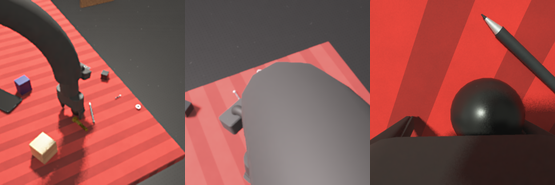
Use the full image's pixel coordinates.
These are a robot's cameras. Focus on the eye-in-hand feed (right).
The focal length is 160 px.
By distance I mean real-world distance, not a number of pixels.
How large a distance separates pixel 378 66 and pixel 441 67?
0.042 m

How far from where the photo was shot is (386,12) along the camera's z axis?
0.098 metres

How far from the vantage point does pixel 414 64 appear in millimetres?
108

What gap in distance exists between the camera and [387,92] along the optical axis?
11.3 cm

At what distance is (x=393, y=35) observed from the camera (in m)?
0.102

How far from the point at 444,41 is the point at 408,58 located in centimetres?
2.7

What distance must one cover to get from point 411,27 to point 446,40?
0.93 inches

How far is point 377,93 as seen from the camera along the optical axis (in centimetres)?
11.3

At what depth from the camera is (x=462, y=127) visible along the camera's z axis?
82 mm

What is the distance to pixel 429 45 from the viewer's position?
0.345ft

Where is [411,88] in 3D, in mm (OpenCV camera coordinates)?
(-36, -3, 113)

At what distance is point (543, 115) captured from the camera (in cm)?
12.4

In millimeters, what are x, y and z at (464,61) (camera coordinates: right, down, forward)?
(1, -20, 109)

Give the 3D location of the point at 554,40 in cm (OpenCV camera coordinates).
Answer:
(6.0, -3.4, 10.8)

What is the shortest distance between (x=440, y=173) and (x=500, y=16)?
0.095m

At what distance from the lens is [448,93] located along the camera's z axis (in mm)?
115
